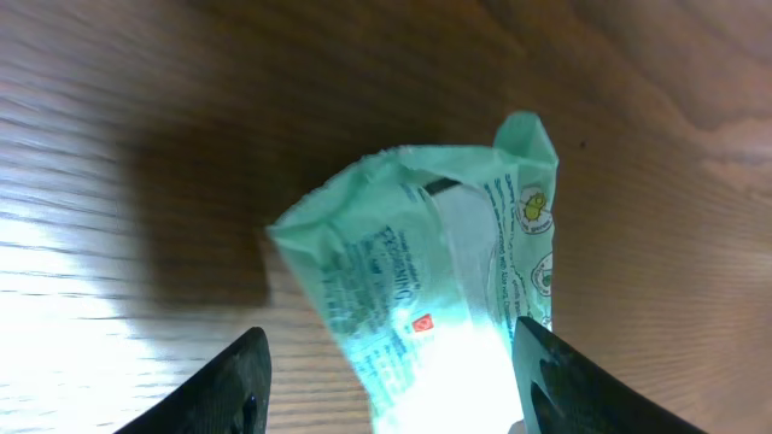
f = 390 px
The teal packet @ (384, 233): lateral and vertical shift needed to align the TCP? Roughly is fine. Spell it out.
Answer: Right zero centimetres, up three centimetres.
